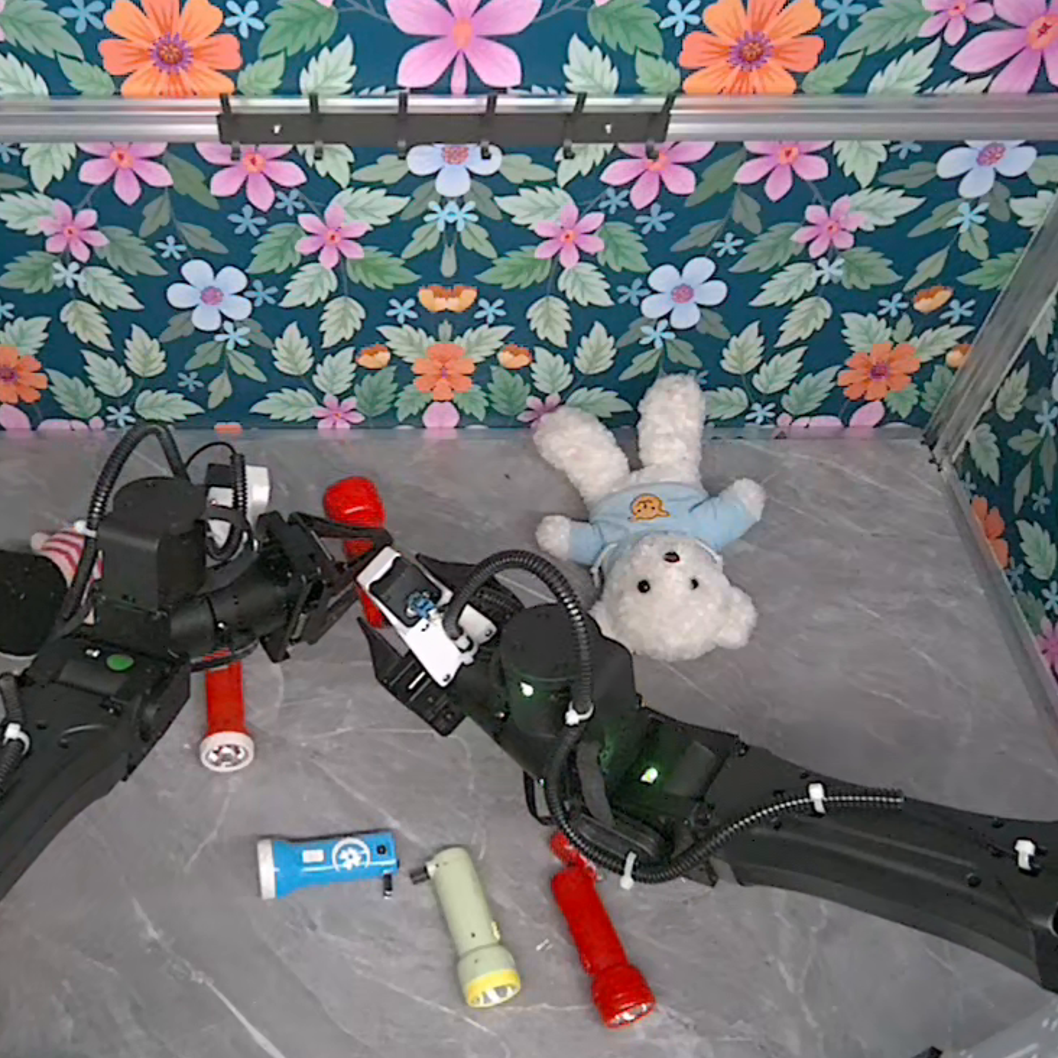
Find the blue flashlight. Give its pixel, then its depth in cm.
(279, 863), 85.8 cm
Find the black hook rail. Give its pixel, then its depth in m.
(578, 129), 0.934 m
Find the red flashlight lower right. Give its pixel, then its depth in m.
(623, 993), 0.818 m
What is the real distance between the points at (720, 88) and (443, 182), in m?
0.260
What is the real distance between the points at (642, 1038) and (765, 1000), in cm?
10.5
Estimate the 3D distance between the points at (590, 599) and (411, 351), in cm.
34.5
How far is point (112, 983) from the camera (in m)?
0.847
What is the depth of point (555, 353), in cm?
118.4
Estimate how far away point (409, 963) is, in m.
0.854
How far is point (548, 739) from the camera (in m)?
0.601
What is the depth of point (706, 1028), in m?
0.825
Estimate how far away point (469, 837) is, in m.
0.921
